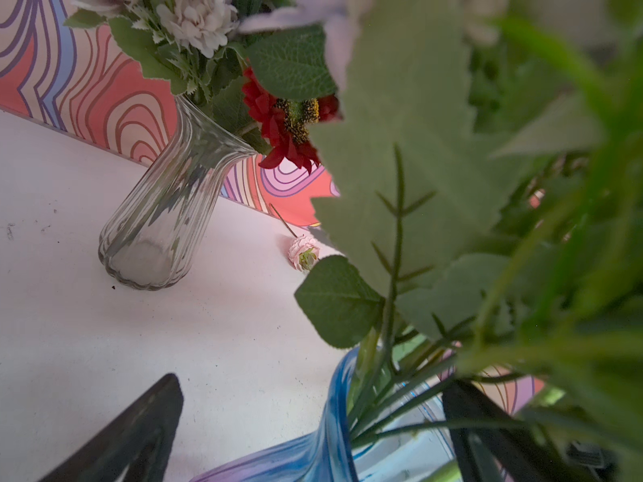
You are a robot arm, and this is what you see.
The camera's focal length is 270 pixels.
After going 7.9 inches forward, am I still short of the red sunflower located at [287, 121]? Nope
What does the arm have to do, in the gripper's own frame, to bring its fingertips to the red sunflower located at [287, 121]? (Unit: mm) Left: 16 millimetres / up: 70 millimetres / forward: 146 millimetres
